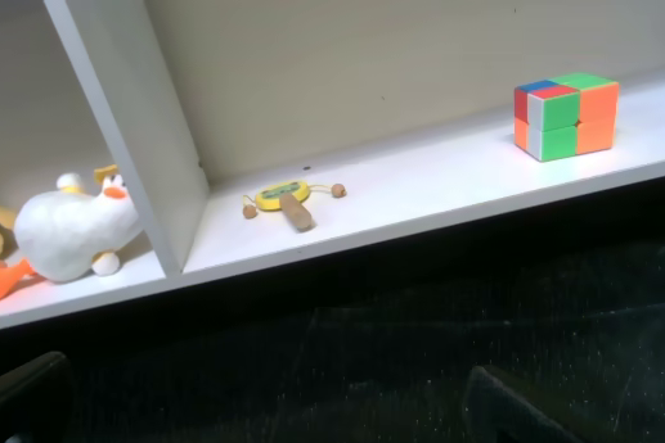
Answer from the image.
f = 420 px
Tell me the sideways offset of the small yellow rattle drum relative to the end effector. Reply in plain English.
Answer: The horizontal offset in the image from the tool tip to the small yellow rattle drum is 0.1 in right.
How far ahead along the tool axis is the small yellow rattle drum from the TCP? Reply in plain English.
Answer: Counting only the direction the gripper points, the small yellow rattle drum is ahead of the jaw tips by 10.8 in.
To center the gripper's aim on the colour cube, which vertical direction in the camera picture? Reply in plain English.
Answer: Going by the hand-eye camera, the hand must shift toward the colour cube up.
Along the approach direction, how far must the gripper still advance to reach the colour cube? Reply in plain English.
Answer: Along the tool axis, the colour cube sits beyond the tool tip by 9.6 in.
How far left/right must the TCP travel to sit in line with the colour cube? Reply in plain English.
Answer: Lining my fingers up with the colour cube takes a sideways move of 8.2 in right.
